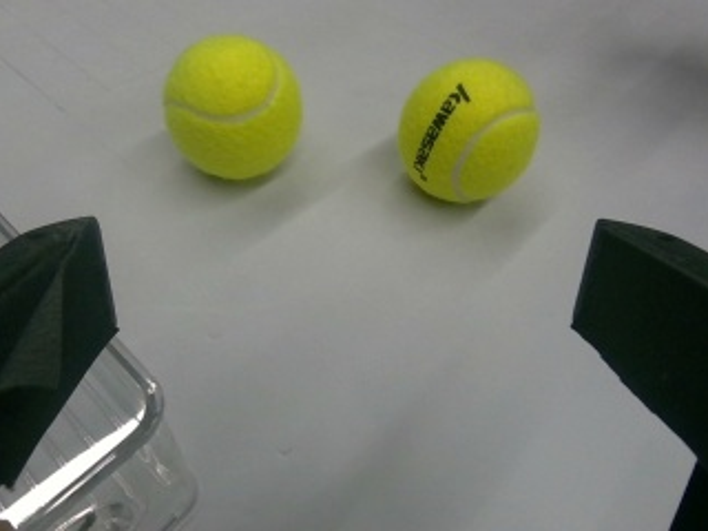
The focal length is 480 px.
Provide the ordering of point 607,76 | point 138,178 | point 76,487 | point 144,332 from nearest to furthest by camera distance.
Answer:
point 76,487 → point 144,332 → point 138,178 → point 607,76

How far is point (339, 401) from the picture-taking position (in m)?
0.18

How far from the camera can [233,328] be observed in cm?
19.1

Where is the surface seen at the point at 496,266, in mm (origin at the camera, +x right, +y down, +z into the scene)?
(66, 1, 230)

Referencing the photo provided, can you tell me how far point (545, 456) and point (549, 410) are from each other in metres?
0.02

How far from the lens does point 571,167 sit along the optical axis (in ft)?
0.93

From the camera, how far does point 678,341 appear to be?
73mm

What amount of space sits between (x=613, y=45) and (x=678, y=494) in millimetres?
342

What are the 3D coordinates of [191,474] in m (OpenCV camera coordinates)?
(-0.054, 0.069, 0.155)

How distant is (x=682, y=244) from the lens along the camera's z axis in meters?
0.08

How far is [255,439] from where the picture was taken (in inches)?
6.50

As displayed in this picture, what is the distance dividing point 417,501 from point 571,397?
77 millimetres

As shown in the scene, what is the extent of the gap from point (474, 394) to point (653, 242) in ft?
0.39

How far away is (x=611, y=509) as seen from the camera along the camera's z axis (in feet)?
0.55

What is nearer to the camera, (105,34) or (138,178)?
(138,178)

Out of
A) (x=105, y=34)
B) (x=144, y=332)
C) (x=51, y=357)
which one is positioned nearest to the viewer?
(x=51, y=357)

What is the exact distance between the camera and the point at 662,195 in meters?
0.28

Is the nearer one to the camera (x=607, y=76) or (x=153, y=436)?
(x=153, y=436)

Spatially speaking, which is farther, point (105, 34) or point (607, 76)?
point (607, 76)

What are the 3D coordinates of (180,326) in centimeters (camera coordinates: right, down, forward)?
(-7.0, 2.4, 18.8)

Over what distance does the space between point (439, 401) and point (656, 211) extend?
0.576 ft

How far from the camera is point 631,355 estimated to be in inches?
3.20
